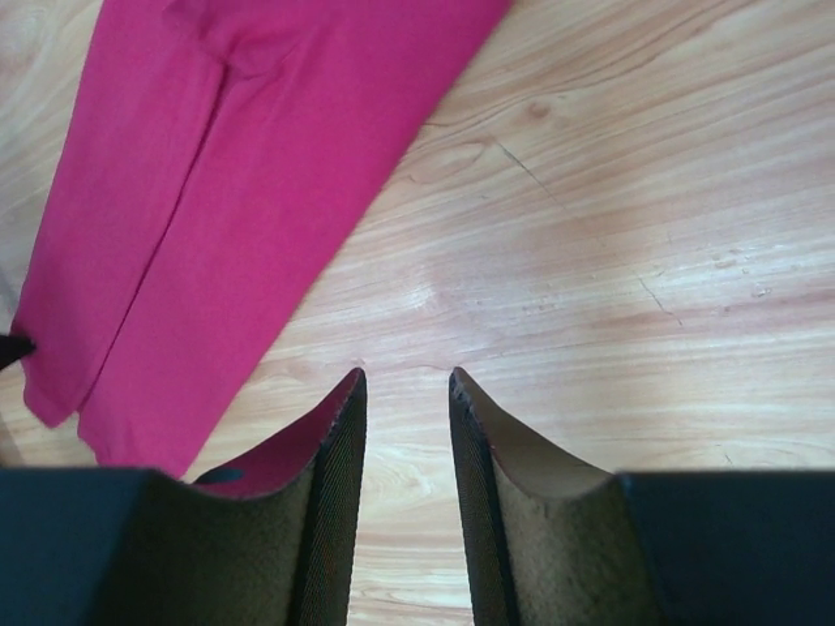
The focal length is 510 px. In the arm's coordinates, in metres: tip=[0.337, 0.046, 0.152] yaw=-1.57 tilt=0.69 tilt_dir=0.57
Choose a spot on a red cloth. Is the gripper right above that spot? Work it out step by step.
Red cloth: at (334, 81)
Where the gripper would land: (516, 278)
Offset right in the picture: about -0.103 m
Offset up in the picture: about 0.102 m
Picture right, in the arm's axes = (cos(yaw), sin(yaw)) = (cos(-1.57), sin(-1.57)) = (0.001, -1.000)
Picture up, in the arm's axes = (-sin(yaw), cos(yaw)) = (1.000, 0.001)
Move = offset right * picture right + offset up * picture up = -0.103 * (0.001, -1.000) + 0.102 * (1.000, 0.001) = (0.102, 0.103) m
New position = tip + move = (0.337, 0.046) + (0.102, 0.103) = (0.439, 0.149) m
Length of the move = sqrt(0.102^2 + 0.103^2) = 0.145 m
Lined up (within 0.02 m)? 0.145 >= 0.02, so no
